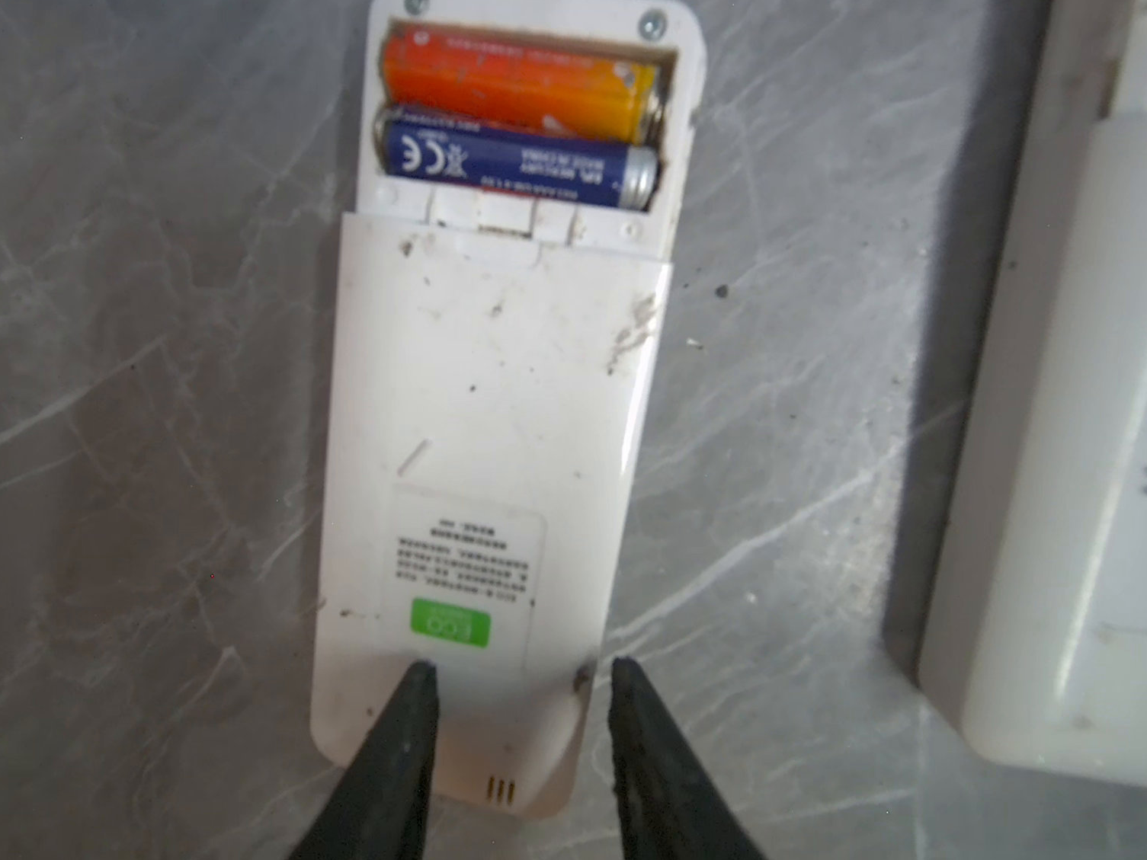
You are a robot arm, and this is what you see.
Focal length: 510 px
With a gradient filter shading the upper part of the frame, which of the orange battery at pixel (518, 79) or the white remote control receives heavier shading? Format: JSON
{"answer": "the orange battery"}

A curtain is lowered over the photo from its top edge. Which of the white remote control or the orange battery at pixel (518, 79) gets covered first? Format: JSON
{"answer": "the orange battery"}

